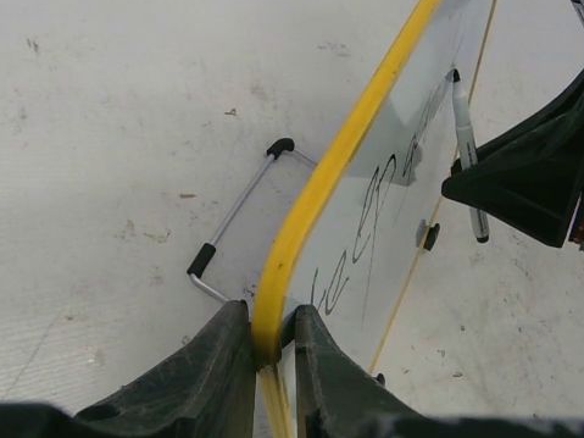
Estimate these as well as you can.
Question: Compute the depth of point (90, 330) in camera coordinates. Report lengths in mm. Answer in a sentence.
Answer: Point (90, 330) lies at roughly 330 mm from the camera.

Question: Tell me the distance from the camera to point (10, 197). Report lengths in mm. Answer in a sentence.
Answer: Seen from the camera, point (10, 197) lies at a depth of 340 mm.

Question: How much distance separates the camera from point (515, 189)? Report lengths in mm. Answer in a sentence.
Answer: Relative to the camera, point (515, 189) sits at a depth of 312 mm.

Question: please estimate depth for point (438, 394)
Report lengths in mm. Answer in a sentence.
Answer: The depth at point (438, 394) is 438 mm.

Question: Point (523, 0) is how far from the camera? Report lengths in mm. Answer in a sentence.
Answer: Point (523, 0) is at a depth of 776 mm.

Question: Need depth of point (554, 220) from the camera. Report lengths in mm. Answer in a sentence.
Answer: Point (554, 220) appears at a camera distance of 306 mm.

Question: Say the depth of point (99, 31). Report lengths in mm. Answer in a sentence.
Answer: The depth of point (99, 31) is 421 mm.

